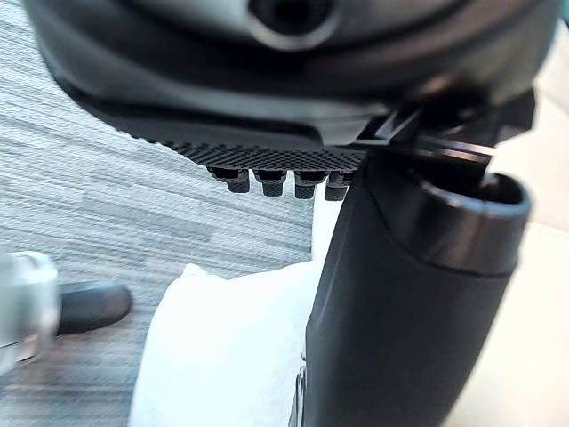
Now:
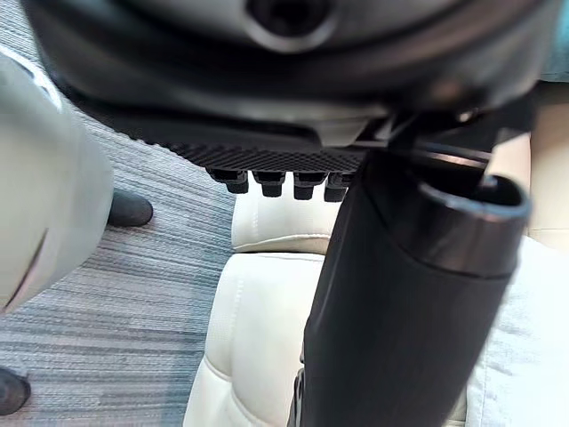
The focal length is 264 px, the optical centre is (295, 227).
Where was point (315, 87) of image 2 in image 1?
on the gripper
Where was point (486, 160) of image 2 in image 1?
on the gripper
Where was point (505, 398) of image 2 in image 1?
out of view
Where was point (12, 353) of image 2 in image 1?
out of view
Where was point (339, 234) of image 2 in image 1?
on the gripper
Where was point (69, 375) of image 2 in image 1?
out of view
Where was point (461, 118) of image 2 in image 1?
moved
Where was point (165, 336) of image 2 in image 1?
out of view
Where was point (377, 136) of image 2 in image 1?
on the gripper
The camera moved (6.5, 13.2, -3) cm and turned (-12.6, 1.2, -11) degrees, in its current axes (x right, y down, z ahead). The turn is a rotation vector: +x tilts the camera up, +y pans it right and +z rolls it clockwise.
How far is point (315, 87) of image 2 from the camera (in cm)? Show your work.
Match in image 1: it moves with the camera, so can't triangulate
Depth by eye ≈ 4.6 cm
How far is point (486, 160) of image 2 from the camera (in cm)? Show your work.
Match in image 1: it moves with the camera, so can't triangulate
Depth by eye ≈ 4.9 cm
